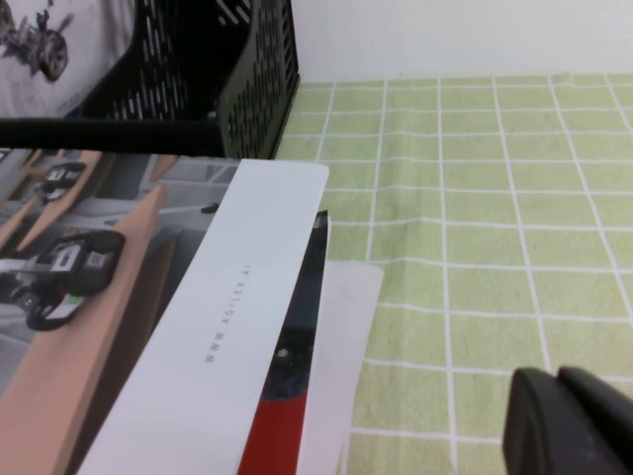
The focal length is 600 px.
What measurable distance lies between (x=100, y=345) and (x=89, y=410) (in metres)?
0.026

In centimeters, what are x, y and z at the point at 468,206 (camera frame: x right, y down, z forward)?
(12.1, -2.9, 45.4)

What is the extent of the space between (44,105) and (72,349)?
0.272 m

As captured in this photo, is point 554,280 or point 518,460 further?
point 554,280

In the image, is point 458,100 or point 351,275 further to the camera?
point 458,100

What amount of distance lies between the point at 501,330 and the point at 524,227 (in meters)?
0.102

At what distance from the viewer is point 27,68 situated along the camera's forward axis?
0.405 metres

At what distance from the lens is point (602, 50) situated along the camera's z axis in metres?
0.571

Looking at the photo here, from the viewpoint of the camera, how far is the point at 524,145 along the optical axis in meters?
0.506

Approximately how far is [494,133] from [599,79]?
5.44 inches

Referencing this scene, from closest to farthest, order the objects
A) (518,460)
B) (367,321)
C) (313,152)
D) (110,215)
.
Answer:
(518,460), (110,215), (367,321), (313,152)

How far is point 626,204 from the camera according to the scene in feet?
1.442

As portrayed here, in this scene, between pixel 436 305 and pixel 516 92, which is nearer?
pixel 436 305

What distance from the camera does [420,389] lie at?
13.20 inches

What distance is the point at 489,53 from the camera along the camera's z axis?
58.5cm

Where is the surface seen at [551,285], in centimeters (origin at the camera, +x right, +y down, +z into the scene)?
(15.6, 2.6, 38.6)

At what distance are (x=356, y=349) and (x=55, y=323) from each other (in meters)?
0.185

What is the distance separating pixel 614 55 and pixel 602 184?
0.188 m

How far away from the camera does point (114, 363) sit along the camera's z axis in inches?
8.10

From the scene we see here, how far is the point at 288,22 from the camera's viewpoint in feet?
1.809

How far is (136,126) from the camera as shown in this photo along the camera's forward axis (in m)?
0.325

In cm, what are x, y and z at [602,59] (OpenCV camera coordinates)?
(28.1, -17.7, 57.6)

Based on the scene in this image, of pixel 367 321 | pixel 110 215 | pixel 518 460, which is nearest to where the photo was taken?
pixel 518 460
